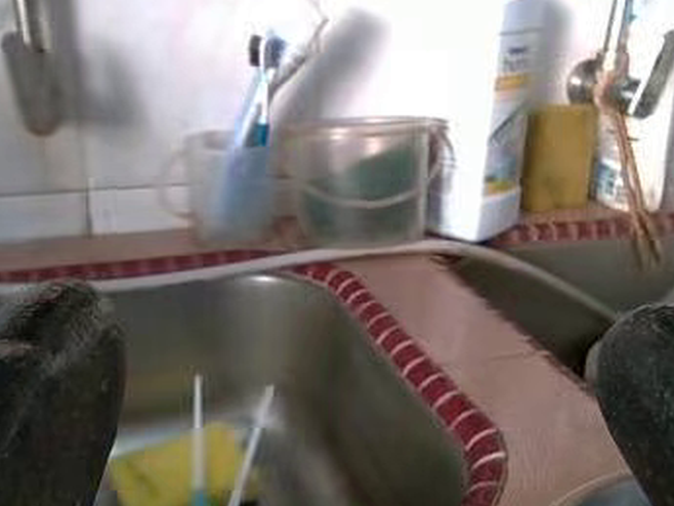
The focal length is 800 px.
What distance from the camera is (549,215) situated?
27.77 inches

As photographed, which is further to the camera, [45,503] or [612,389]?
[612,389]

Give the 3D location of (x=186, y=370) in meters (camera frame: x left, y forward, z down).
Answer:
(0.115, 0.592, 0.088)

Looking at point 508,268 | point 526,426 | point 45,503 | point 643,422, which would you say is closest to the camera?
point 45,503

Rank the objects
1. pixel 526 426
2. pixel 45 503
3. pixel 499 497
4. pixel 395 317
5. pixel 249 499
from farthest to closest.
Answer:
pixel 249 499
pixel 395 317
pixel 526 426
pixel 499 497
pixel 45 503

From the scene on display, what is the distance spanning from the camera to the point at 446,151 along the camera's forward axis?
618 mm

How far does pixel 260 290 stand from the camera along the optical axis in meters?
0.582

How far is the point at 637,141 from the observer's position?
2.294ft

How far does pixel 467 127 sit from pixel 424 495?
11.56 inches

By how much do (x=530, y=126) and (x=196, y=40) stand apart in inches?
11.58

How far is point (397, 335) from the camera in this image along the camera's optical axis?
0.483 meters

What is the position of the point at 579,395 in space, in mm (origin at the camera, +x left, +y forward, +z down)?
(-127, 416, 75)

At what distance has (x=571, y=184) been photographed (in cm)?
72.2

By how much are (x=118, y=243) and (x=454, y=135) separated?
0.275 m

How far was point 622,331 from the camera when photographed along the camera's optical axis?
0.331 ft

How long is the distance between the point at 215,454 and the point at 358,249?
0.598 ft

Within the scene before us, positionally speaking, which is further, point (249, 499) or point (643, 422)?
point (249, 499)

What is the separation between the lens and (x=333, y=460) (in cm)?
55.7

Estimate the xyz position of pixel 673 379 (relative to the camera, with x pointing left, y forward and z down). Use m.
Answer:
(-0.037, 0.088, 0.014)

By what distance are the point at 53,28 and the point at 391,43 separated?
26.7 centimetres

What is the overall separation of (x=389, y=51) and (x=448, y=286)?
22.1cm

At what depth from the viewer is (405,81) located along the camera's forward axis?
2.199ft

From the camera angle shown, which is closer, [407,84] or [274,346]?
[274,346]
